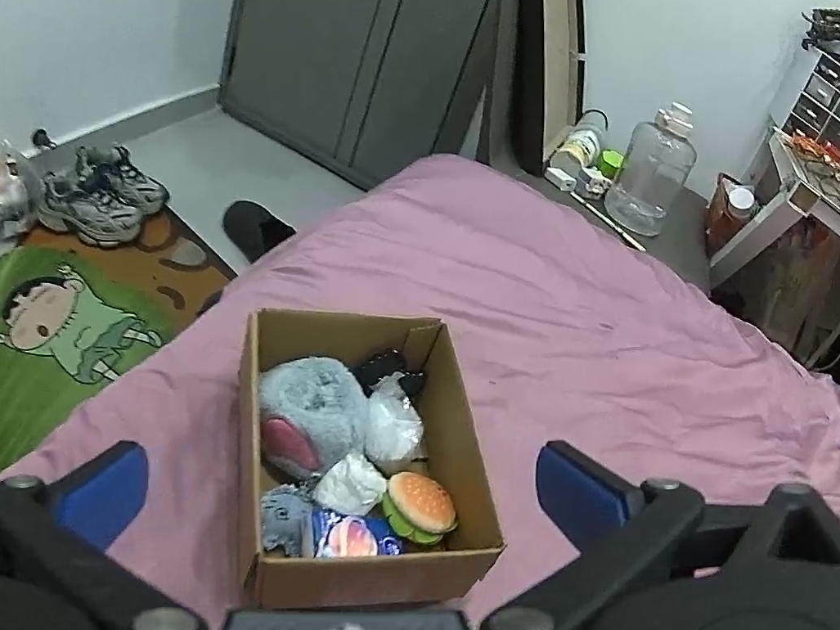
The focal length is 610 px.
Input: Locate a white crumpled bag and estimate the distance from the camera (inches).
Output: column 393, row 423, 17.4 inches
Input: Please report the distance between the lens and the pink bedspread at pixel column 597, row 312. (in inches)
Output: 27.4 inches
